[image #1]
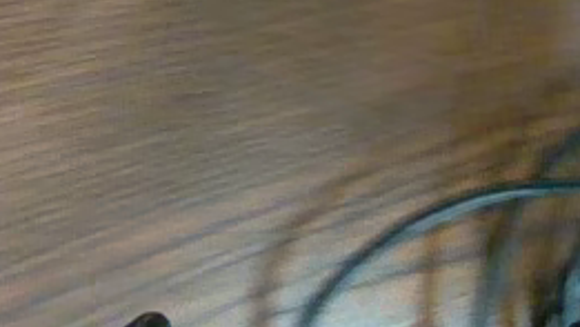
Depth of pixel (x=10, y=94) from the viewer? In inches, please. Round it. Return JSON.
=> {"answer_in": 5}
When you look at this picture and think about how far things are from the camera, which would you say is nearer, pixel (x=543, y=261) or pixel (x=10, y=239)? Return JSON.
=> {"answer": "pixel (x=10, y=239)"}
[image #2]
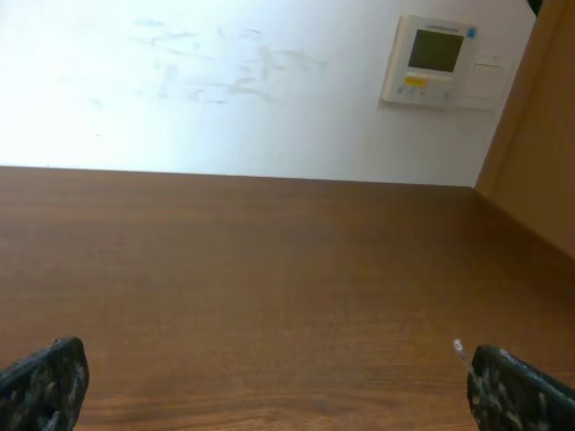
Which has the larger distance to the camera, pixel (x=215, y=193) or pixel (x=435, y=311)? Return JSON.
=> {"answer": "pixel (x=215, y=193)"}
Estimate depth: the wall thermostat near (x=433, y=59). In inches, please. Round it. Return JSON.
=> {"answer_in": 24}
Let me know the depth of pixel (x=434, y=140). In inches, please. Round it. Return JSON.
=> {"answer_in": 27}
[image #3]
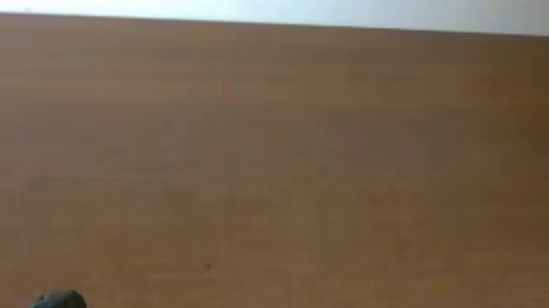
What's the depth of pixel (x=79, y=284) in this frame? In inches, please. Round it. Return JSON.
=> {"answer_in": 14}
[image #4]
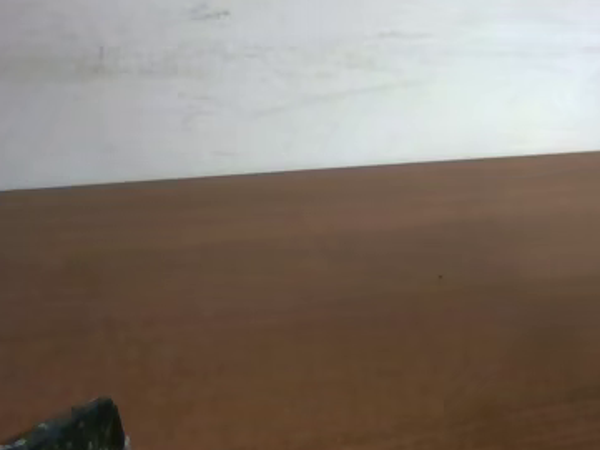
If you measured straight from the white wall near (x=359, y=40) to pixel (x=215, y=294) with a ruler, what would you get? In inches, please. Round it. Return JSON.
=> {"answer_in": 12}
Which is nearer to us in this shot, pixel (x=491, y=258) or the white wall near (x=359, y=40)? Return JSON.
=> {"answer": "pixel (x=491, y=258)"}
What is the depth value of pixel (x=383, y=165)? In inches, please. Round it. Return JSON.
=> {"answer_in": 24}
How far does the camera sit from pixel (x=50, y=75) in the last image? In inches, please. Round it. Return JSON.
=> {"answer_in": 23}
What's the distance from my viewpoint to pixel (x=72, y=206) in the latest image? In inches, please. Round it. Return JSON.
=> {"answer_in": 23}
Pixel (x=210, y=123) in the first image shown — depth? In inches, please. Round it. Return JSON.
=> {"answer_in": 6}
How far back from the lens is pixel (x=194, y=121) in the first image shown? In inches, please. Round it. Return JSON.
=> {"answer_in": 6}
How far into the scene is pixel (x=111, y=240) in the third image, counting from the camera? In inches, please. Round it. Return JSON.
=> {"answer_in": 15}
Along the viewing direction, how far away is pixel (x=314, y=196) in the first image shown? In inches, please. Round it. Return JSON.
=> {"answer_in": 6}
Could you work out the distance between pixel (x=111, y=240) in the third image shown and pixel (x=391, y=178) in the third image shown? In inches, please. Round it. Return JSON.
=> {"answer_in": 7}
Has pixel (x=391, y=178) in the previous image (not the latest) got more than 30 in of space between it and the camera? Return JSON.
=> {"answer": false}
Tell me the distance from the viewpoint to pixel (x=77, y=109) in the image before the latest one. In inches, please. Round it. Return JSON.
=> {"answer_in": 19}
